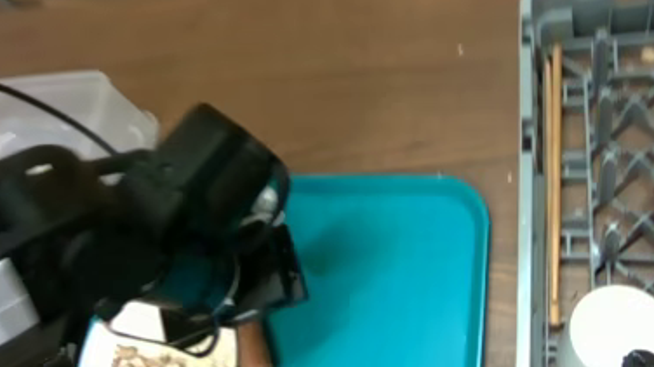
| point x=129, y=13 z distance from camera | 84.2 cm |
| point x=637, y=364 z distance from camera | 8.7 cm |
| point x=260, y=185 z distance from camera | 34.8 cm |
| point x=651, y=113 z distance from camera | 47.7 cm |
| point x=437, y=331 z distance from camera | 48.7 cm |
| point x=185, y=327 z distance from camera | 42.4 cm |
